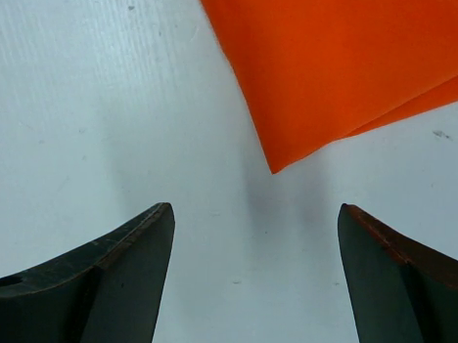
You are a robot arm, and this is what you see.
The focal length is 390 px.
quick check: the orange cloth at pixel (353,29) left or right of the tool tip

Right.

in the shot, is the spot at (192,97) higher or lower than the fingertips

Higher.

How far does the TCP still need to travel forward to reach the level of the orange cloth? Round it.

10 cm.

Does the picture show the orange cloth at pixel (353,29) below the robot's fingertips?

No.

